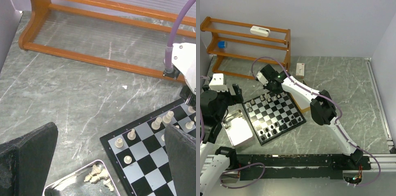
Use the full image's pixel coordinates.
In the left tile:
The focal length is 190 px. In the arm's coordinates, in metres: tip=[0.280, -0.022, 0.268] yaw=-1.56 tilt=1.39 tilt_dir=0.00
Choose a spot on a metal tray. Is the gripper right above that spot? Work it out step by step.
Metal tray: pixel (65, 186)
Where the gripper would land: (107, 172)
Gap right in the image ≈ -0.081 m
Gap up in the image ≈ -0.026 m
Image right, in the arm's axes = (cos(yaw), sin(yaw)) = (cos(-1.56), sin(-1.56)) = (0.011, -1.000)
Image up, in the arm's axes = (-sin(yaw), cos(yaw)) = (1.000, 0.011)
Move = gap right × image right + gap up × image up = -0.081 × (0.011, -1.000) + (-0.026) × (1.000, 0.011) = (-0.027, 0.081) m
Target = tip + move = (0.280, -0.022) + (-0.027, 0.081) = (0.253, 0.059) m
Length of the move = √((-0.027)² + 0.081²) = 0.085 m
Lined up (within 0.02 m)? 0.085 ≥ 0.02, so no
